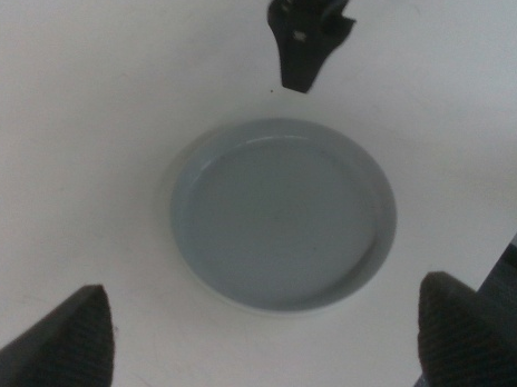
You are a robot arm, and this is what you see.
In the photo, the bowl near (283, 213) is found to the right of the gripper.
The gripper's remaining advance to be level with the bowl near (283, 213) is 30.2 cm.
